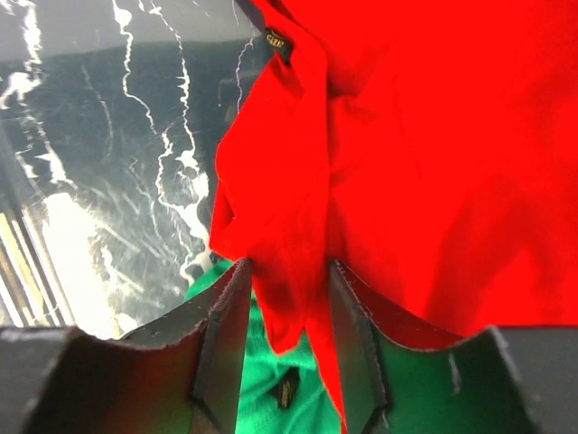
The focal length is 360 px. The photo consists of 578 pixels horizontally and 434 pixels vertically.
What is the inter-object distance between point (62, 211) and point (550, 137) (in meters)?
0.22

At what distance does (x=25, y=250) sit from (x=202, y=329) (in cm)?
16.5

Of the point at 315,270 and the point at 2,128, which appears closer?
the point at 315,270

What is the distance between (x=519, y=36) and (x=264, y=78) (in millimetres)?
102

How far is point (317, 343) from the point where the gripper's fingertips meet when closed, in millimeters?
35

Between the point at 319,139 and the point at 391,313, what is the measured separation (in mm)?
78

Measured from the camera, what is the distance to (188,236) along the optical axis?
197 mm

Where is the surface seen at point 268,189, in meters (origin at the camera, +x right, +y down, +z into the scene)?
(-0.010, -0.013, 0.146)

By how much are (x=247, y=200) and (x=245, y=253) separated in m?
0.02

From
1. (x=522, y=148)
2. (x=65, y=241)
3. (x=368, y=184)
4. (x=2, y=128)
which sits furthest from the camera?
(x=65, y=241)

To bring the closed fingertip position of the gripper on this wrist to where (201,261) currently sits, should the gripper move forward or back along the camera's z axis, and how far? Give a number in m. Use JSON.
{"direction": "forward", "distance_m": 0.053}

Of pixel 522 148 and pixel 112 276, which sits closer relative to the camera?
pixel 522 148

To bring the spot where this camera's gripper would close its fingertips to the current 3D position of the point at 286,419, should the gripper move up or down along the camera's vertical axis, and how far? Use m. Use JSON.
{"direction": "down", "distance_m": 0.084}

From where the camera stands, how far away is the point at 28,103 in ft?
0.54

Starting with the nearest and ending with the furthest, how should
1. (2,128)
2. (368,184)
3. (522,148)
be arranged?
(522,148)
(368,184)
(2,128)

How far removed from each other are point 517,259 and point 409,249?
3.6 centimetres

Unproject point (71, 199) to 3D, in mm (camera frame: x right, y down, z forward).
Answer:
(-115, -11, 182)

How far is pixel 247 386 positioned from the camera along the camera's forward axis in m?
0.19

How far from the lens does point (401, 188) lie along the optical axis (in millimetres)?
138

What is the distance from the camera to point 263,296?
0.509ft

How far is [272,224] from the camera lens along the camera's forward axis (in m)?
0.14

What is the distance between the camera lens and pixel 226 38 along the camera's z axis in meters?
0.17

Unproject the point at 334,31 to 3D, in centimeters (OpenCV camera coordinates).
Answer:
(1.7, -7.9, 14.6)

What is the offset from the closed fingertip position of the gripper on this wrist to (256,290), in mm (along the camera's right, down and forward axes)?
(-14, 11, 7)

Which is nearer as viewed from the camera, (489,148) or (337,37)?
(489,148)

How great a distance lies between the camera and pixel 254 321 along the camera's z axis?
17.5 cm

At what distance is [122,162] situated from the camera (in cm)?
18.0
